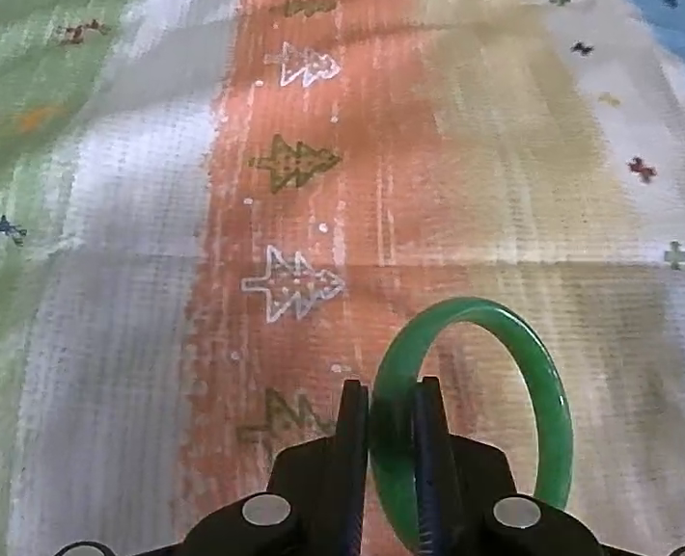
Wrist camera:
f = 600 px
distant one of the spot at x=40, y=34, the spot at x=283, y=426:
The spot at x=40, y=34.
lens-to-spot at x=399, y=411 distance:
11.8 cm.
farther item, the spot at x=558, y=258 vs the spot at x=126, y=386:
The spot at x=558, y=258.
